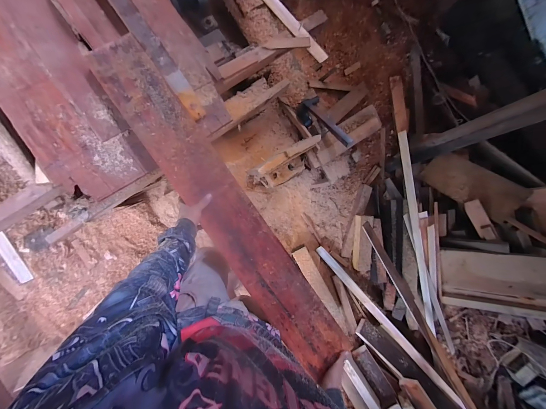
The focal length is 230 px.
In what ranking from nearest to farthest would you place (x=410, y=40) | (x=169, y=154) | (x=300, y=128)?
(x=169, y=154) → (x=300, y=128) → (x=410, y=40)

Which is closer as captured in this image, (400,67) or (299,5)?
(299,5)

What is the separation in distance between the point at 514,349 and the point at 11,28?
108.36 inches

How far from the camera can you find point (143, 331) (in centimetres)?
27.2

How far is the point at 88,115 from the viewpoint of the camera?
0.692 meters

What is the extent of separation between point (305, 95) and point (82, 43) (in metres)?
0.811

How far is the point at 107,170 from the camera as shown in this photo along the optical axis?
692mm

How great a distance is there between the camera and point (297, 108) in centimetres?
102.2

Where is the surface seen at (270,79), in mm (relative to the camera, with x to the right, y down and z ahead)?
(-9, -546, 1016)

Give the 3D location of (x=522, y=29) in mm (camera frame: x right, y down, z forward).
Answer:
(1155, -809, 1076)

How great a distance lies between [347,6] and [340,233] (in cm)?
133.2

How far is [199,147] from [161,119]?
13.6 cm

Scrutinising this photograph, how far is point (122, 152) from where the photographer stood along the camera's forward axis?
27.72 inches

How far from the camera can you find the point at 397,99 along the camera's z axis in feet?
4.524

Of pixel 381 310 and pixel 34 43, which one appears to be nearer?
pixel 34 43

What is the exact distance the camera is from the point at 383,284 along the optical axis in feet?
4.496

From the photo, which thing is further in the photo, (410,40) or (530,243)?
(410,40)

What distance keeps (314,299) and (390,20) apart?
5.339 feet

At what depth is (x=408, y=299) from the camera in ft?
4.032

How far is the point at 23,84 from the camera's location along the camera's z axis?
679mm

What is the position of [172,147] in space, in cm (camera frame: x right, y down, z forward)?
(-28.5, -16.3, 66.1)

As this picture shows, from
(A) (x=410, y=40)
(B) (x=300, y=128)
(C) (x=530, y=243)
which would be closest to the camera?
(B) (x=300, y=128)

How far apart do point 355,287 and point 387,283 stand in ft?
0.651
